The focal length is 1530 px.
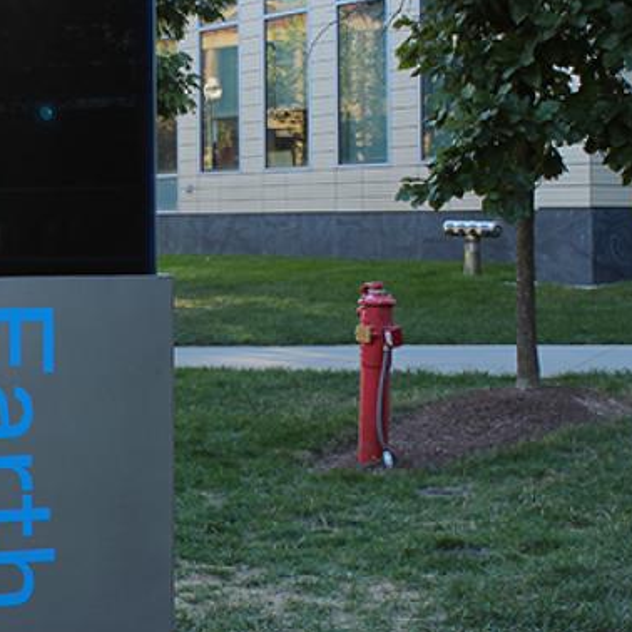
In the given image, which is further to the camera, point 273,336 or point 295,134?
point 295,134

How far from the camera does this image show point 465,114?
28.6 feet

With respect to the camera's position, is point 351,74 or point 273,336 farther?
point 351,74

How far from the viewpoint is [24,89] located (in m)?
3.27

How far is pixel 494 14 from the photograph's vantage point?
8.82m

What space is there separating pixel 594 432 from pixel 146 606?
535 centimetres

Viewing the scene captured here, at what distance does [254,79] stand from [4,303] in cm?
2265

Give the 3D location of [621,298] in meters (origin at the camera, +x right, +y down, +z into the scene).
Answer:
(3.31, -0.20, 16.95)

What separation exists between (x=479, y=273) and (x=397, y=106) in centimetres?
393

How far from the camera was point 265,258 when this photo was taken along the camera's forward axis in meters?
24.4

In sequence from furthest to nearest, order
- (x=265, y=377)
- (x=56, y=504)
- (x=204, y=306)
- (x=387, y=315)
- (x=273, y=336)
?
1. (x=204, y=306)
2. (x=273, y=336)
3. (x=265, y=377)
4. (x=387, y=315)
5. (x=56, y=504)

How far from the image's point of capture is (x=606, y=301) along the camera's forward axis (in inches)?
655

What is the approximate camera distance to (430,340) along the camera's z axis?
13.7 m

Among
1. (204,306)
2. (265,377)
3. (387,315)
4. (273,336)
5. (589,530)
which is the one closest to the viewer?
(589,530)

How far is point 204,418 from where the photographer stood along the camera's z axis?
955 centimetres

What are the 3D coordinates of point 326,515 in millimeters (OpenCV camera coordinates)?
(46, 904, 7023)

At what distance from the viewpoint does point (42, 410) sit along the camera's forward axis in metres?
3.31

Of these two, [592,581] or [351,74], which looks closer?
[592,581]

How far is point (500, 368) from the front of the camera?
1173 centimetres

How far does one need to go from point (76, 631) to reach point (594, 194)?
16507mm

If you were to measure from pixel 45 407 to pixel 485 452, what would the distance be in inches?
201

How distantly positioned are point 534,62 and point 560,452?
85.9 inches

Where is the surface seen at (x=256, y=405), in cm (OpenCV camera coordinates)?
(-39, 58, 1004)
